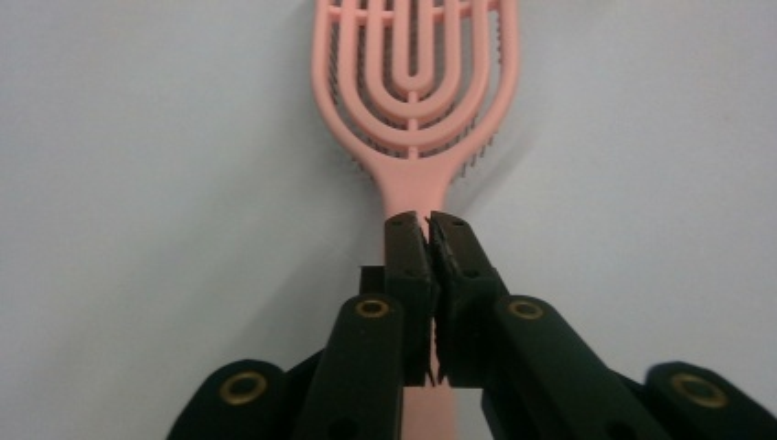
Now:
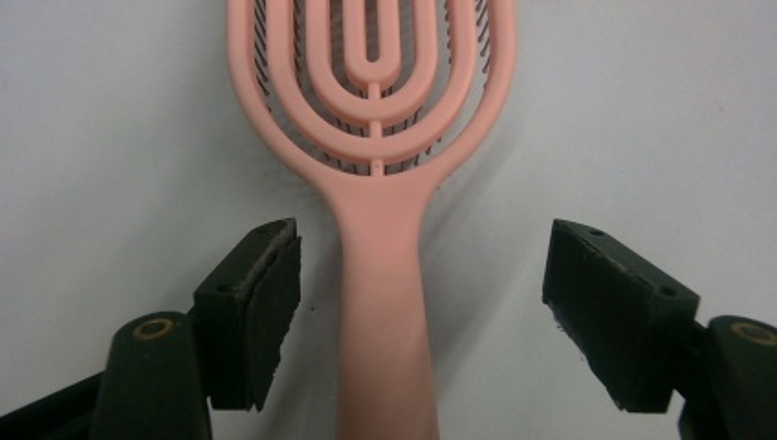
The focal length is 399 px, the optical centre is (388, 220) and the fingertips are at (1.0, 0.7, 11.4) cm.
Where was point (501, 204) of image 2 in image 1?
[517, 192]
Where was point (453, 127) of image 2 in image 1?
[472, 123]
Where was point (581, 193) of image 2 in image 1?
[589, 186]
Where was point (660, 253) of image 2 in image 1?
[662, 240]
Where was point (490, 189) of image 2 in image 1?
[509, 181]
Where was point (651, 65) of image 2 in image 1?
[659, 80]
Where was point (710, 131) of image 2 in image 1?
[714, 136]
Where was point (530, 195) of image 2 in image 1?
[543, 186]
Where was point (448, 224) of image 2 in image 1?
[472, 206]
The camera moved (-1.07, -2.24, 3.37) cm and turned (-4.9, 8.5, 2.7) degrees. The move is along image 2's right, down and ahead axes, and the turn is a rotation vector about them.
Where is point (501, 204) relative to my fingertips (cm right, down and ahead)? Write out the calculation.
Same point in image 1: (517, 192)
Lens distortion: small
Corrected for the turn = (517, 192) rotated by (4.9, -8.5, -2.7) degrees = (453, 154)
Parallax in y = 154 − 204 = -50 px
Pixels from centre = 154 − 220 = -66 px
Depth = (focal length × move down − pixels from centre × move ahead) / parallax = (399 × (-2.24) − (-66) × 3.37) / (-50) = (-893.76 − (-222.42)) / (-50) = -671.34 / (-50) = 13.4 cm
Right of the camera = (x − centre x) × depth / focal length = (501 − 388) × 13.4 / 399 = 3.8 cm
Down from the camera = (y − centre y) × depth / focal length = (204 − 220) × 13.4 / 399 = -0.5 cm
From the fingertips = (right, down, depth) − fingertips = (3.8, -0.5, 13.4) − (1.0, 0.7, 11.4) = (2.8, -1.2, 2.0) cm
Would closing now pinch that exact spot? no
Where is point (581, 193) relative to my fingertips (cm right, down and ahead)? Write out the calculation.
Same point in image 1: (589, 186)
Lens distortion: small
Corrected for the turn = (589, 186) rotated by (4.9, -8.5, -2.7) degrees = (519, 147)
Parallax in x = 519 − 581 = -62 px
Pixels from centre = 519 − 388 = 131 px
Depth = (focal length × move right − pixels from centre × move ahead) / parallax = (399 × (-1.07) − 131 × 3.37) / (-62) = (-426.93 − 441.47) / (-62) = -868.4 / (-62) = 14.0 cm
Right of the camera = (x − centre x) × depth / focal length = (581 − 388) × 14.0 / 399 = 6.8 cm
Down from the camera = (y − centre y) × depth / focal length = (193 − 220) × 14.0 / 399 = -0.9 cm
From the fingertips = (right, down, depth) − fingertips = (6.8, -0.9, 14.0) − (1.0, 0.7, 11.4) = (5.8, -1.6, 2.6) cm
Would closing now pinch that exact spot? no
